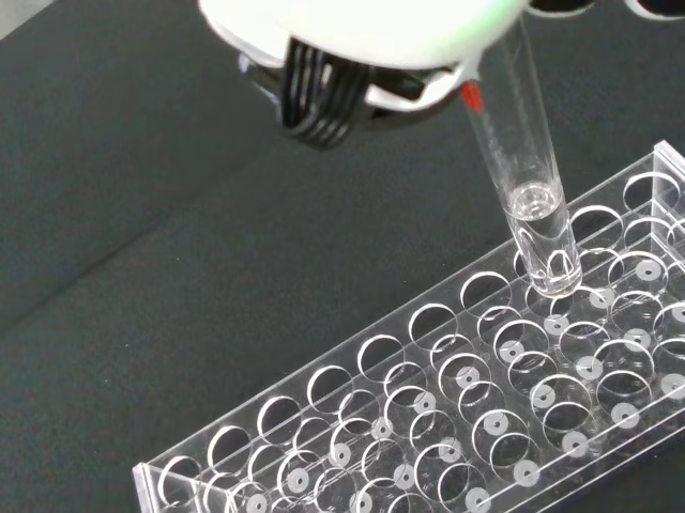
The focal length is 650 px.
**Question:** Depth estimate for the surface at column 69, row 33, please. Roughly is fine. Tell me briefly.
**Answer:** 588 mm, roughly.

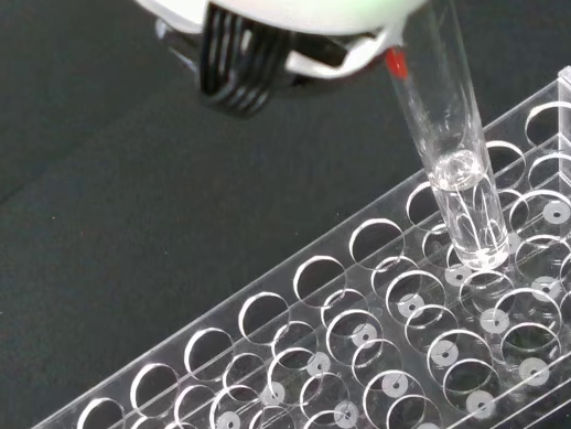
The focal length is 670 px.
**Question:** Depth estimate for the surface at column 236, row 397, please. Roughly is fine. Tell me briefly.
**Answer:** 298 mm, roughly.

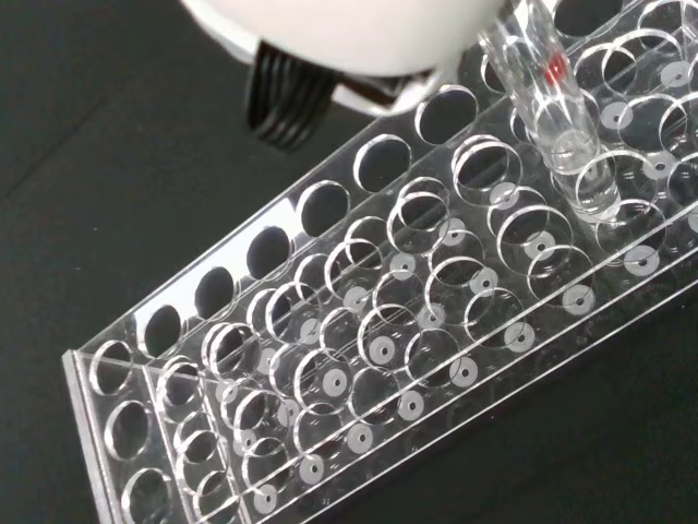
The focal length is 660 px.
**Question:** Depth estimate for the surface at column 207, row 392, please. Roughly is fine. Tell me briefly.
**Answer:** 286 mm, roughly.

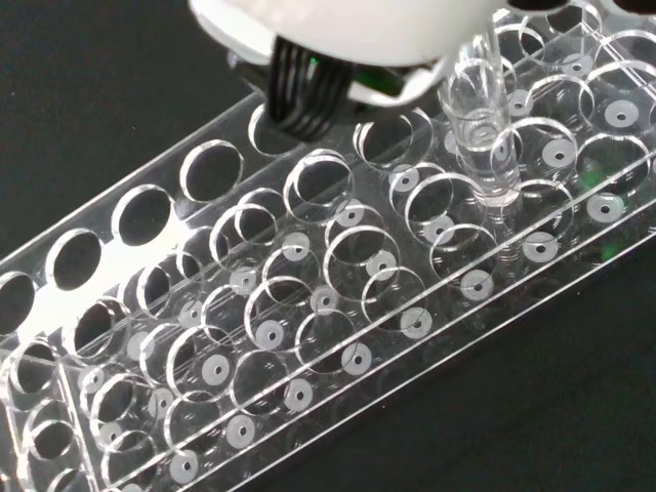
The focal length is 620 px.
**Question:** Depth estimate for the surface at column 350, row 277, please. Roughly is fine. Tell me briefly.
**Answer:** 227 mm, roughly.

